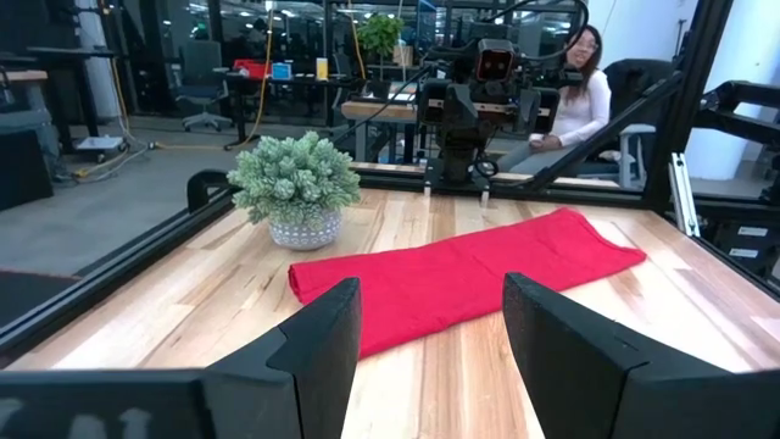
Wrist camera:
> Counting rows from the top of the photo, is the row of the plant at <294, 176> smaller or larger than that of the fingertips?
Smaller
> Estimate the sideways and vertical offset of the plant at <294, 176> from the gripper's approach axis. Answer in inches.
4.9 in left and 1.9 in down
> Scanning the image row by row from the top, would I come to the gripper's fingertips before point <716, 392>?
Yes
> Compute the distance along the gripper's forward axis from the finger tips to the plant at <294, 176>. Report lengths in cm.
Roughly 34.3 cm
